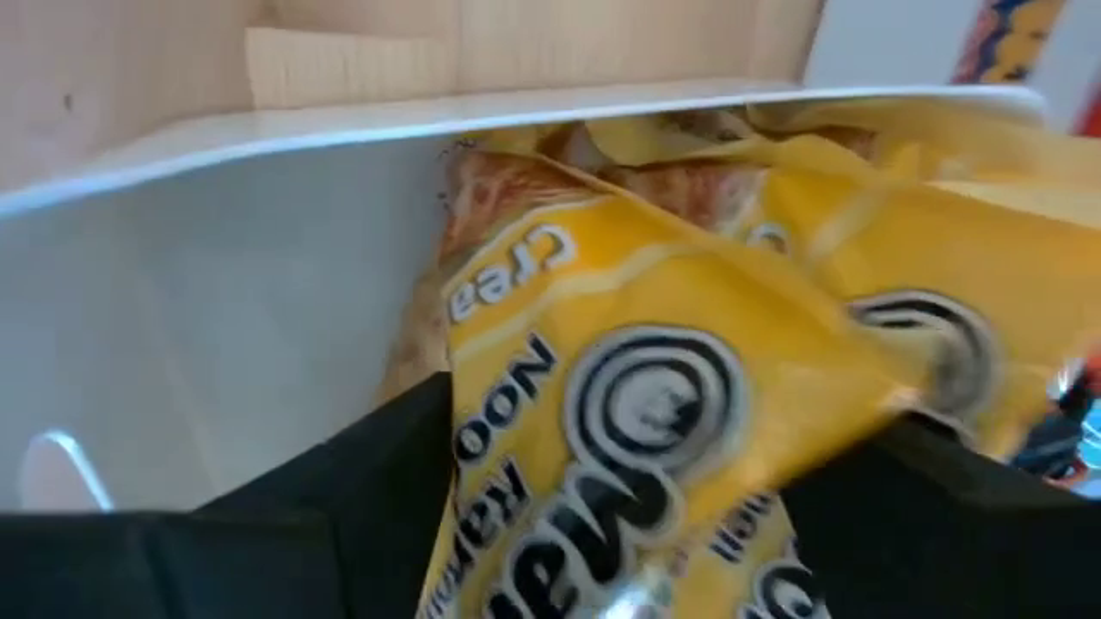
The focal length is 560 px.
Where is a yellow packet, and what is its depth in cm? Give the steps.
Location: (671, 375)
Edge pixels: (455, 384), (888, 415)
Span in pixels = √((888 − 455)² + (415 − 384)²) = 434 px
True span ≈ 6.0 cm
Depth = focal length × true span / span in pixels = 560 × 6.0 / 434 = 7.7 cm
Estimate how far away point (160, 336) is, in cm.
13.7
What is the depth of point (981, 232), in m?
0.09
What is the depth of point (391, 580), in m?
0.07
